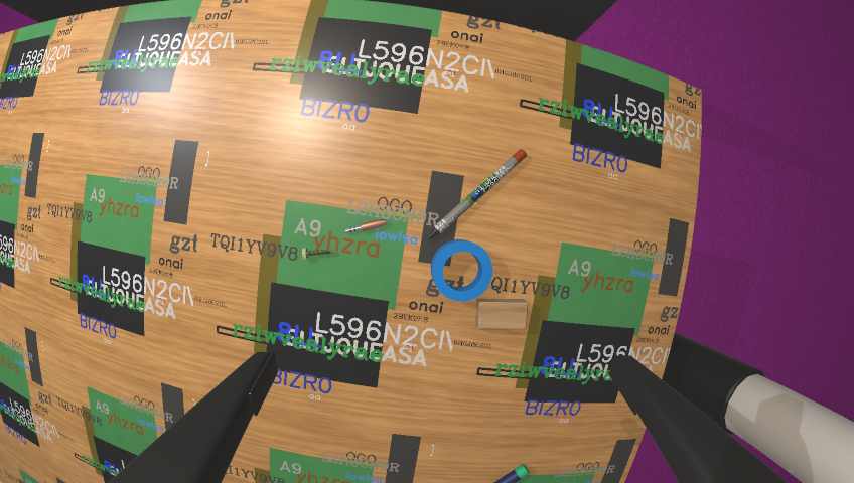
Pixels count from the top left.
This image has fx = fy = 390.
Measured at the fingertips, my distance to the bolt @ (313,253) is 23 centimeters.
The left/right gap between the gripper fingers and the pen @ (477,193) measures 4 centimeters to the right.
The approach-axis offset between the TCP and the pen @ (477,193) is 22 centimeters.
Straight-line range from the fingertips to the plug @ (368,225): 22 centimeters.
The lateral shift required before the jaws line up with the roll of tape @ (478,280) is 4 centimeters to the right.
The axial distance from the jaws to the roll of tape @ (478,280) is 20 centimeters.
